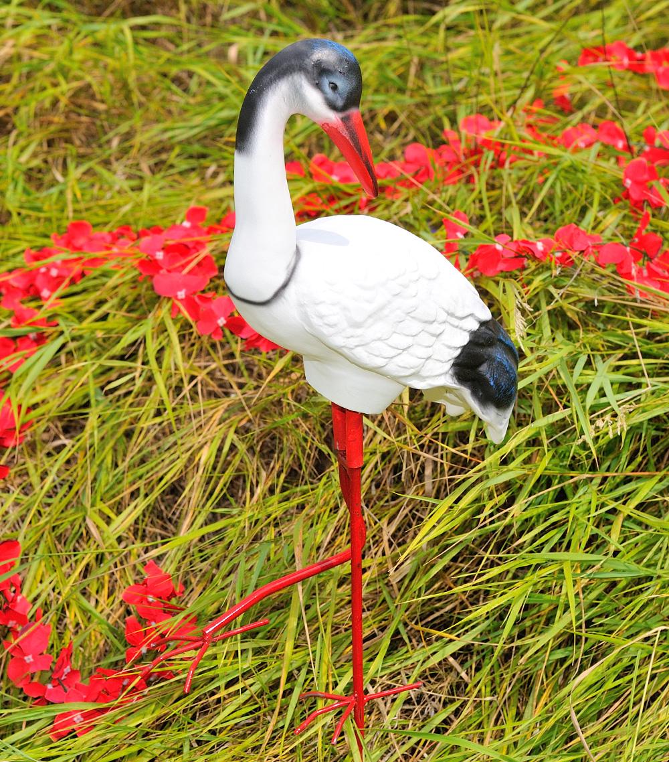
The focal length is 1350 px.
Give the true size of the red metal leg at [353, 501] along its longest axis. 0.40m
Let me know the length of the garden figure. 0.75m
